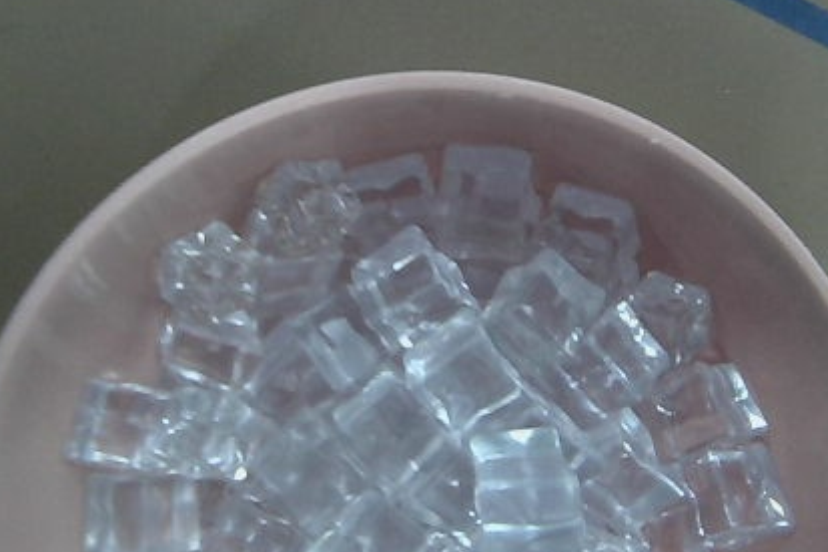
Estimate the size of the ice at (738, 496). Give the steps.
Actual size: about 2.6 cm
Edge pixels: (722, 448), (753, 542)
Size in pixels = sqrt((753 - 722)^2 + (542 - 448)^2) = 99 px
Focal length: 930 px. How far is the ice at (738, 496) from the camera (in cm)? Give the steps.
Distance from the camera = focal length * actual size / size in pixels = 930 * 2.6 / 99 = 24.4 cm
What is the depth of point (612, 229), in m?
0.241
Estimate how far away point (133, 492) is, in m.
0.232
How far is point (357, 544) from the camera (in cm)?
23.2
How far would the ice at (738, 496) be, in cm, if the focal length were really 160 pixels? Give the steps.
Distance from the camera = focal length * actual size / size in pixels = 160 * 2.6 / 99 = 4.2 cm
